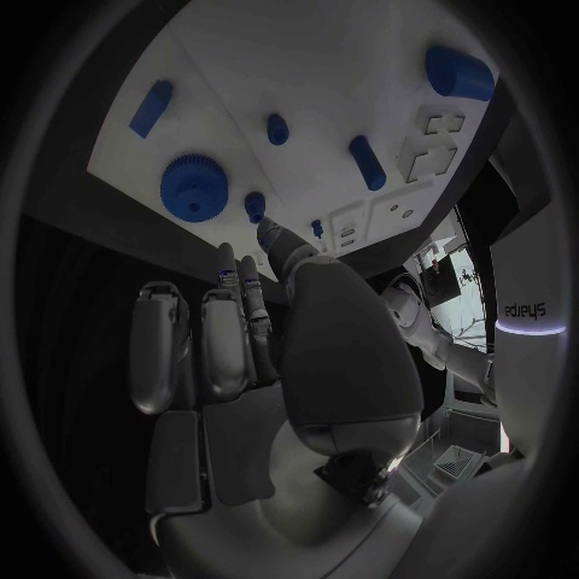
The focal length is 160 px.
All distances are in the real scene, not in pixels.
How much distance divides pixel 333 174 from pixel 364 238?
198 mm

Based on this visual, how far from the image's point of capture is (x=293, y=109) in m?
0.082

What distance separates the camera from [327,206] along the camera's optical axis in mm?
206

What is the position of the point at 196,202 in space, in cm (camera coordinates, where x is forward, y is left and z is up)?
(12.0, 7.6, 5.9)

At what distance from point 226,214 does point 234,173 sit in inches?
2.06

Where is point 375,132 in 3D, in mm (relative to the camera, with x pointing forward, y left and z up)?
(102, -77, 107)

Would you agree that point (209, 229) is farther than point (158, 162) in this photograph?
Yes

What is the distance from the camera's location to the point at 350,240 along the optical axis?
0.296m

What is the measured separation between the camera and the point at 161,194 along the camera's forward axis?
10.8 cm

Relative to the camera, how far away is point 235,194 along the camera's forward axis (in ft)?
0.508

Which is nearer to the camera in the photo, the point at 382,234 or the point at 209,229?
the point at 209,229

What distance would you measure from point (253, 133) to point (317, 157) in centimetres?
5.7

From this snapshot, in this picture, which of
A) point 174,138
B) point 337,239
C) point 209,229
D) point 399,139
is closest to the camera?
point 174,138

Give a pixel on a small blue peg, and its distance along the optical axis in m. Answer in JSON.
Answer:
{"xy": [255, 204], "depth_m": 0.157}

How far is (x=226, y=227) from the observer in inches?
7.78

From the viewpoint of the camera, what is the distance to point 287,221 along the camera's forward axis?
0.716 feet

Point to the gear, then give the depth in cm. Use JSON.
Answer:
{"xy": [192, 185], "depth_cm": 10.8}

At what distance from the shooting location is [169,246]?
0.662 feet

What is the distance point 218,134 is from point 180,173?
3.8 centimetres
